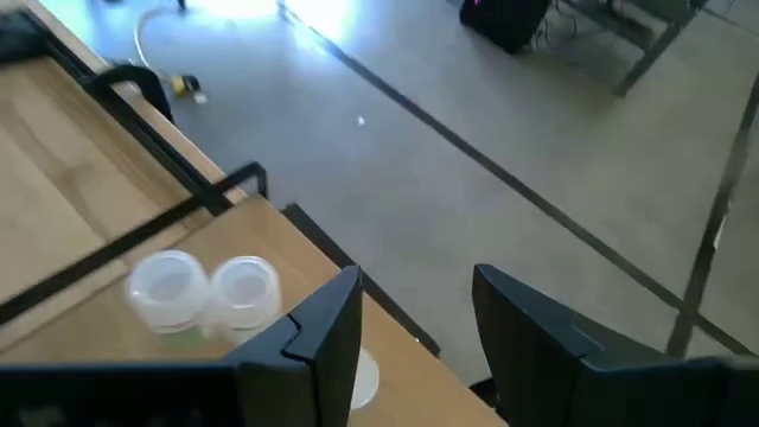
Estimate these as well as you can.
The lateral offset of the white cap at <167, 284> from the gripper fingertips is one hundred twelve millimetres left.
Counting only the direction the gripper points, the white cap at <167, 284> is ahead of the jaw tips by fifty-eight millimetres.
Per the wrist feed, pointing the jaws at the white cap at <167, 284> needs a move down.
